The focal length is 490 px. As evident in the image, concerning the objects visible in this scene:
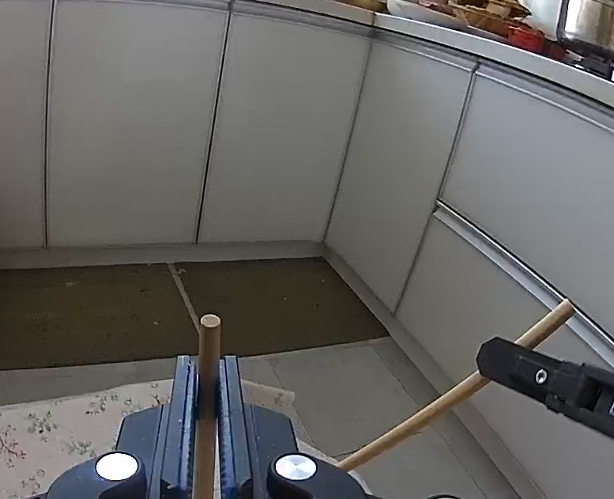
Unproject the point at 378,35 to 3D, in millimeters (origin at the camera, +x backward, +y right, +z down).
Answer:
(-1195, 207, -558)

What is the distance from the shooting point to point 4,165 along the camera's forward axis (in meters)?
0.947

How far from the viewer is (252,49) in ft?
3.582

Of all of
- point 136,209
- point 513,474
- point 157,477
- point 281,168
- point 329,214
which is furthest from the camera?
point 329,214

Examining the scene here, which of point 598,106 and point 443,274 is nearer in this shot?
point 598,106

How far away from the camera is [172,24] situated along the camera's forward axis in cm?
97.5

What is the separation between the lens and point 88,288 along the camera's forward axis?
1.137 m

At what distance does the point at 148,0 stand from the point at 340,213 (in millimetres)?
786

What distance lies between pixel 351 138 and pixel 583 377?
126.7cm

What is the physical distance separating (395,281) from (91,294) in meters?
0.761

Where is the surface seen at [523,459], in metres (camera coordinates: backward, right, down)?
(-0.848, 0.454, 0.410)

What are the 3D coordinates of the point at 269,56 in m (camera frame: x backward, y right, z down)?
(-1.121, -0.079, -0.468)

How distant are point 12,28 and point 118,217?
0.542 meters

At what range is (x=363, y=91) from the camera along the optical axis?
4.200 feet

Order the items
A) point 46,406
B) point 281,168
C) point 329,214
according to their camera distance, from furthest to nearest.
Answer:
point 329,214
point 281,168
point 46,406

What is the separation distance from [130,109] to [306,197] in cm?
56.0

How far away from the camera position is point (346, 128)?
4.355 feet

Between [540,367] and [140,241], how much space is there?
118.4 centimetres

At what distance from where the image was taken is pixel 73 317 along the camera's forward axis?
3.373ft

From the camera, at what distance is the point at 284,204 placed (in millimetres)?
1370

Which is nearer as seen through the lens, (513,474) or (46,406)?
(46,406)

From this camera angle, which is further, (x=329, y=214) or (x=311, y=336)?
(x=329, y=214)

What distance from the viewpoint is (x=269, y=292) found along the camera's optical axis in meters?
1.330
